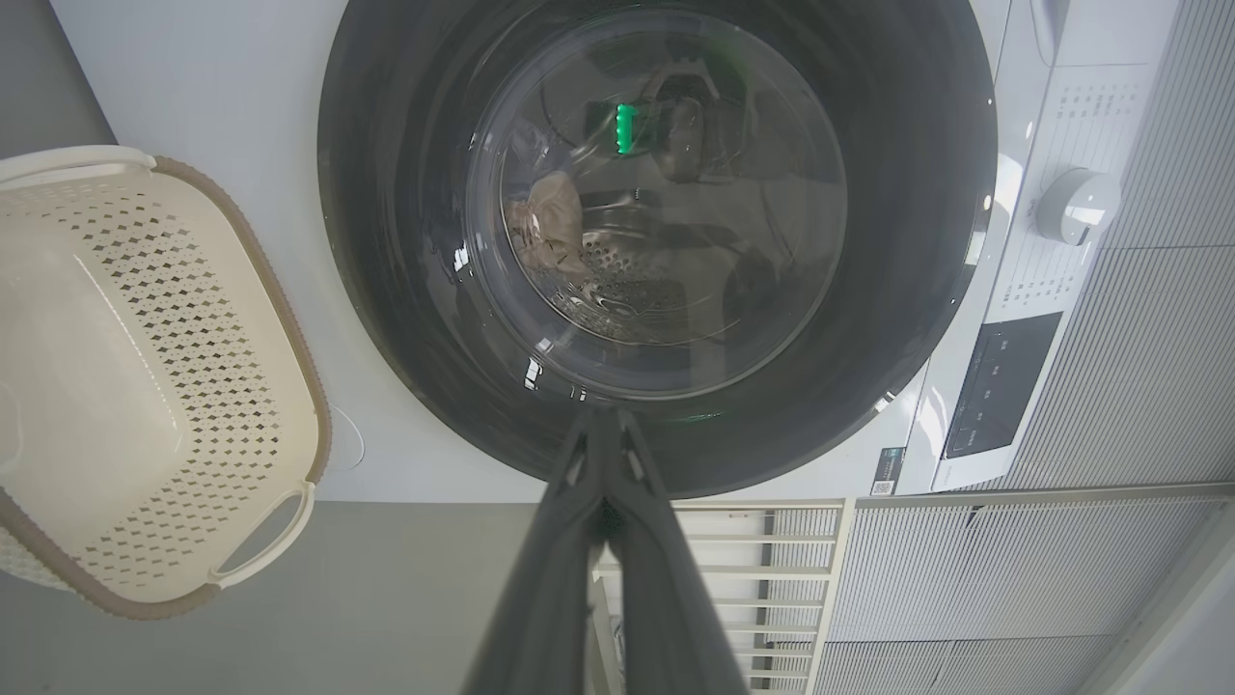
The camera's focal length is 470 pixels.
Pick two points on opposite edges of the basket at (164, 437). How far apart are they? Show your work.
Actual size ≈ 30.3 cm
Edges: (164, 159), (164, 617)
Size in pixels = 617 - 159 = 458 px
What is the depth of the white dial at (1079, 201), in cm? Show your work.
Actual size ≈ 5.2 cm
Edges: (1066, 242), (1090, 171)
Size in pixels = sqrt((1090 - 1066)^2 + (242 - 171)^2) = 75 px
Distance = focal length * actual size / size in pixels = 470 * 5.2 / 75 = 32.6 cm
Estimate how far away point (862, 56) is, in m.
0.28
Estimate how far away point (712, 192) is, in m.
0.36
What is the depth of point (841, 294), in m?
0.35
